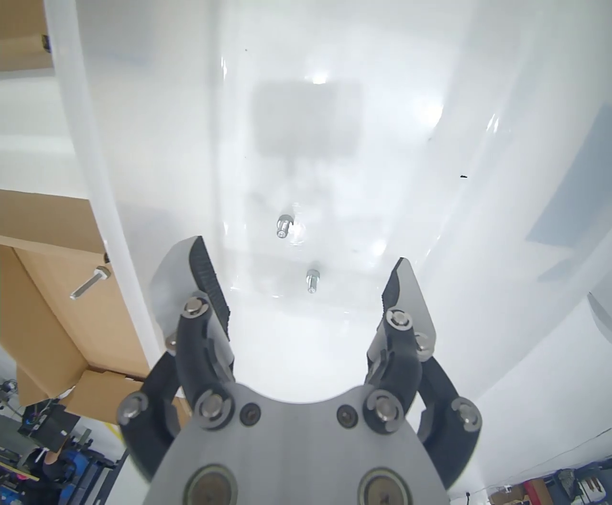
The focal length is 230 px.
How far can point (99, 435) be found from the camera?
110.20 inches

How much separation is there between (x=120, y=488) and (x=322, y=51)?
969 mm

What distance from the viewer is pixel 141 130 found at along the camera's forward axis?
0.510 ft

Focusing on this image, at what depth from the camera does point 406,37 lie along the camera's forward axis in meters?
0.117

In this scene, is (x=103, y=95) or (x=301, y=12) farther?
(x=103, y=95)

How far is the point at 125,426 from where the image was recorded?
6.1cm

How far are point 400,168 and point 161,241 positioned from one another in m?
0.206

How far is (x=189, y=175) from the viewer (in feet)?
0.559

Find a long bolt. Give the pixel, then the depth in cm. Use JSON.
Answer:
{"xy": [90, 282], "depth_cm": 22.0}

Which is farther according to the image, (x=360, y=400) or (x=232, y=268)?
(x=232, y=268)

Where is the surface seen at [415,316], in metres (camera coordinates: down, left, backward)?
(0.025, -0.048, -0.092)

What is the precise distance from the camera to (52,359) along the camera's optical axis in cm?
29.8

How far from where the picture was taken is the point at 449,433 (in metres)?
0.062

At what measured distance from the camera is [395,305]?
0.098 metres

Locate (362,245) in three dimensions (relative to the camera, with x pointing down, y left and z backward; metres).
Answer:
(-0.008, -0.053, -0.189)

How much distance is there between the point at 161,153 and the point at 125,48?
6.4 cm

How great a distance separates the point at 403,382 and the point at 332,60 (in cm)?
16.2

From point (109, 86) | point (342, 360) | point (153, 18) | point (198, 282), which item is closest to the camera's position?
point (198, 282)
